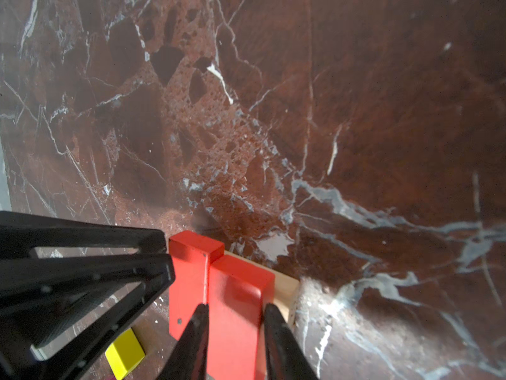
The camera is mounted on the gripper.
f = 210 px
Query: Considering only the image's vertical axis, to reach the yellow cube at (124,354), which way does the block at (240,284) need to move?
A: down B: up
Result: A
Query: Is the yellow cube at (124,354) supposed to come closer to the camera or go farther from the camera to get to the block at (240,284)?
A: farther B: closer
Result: B
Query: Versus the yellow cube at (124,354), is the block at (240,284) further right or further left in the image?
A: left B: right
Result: B
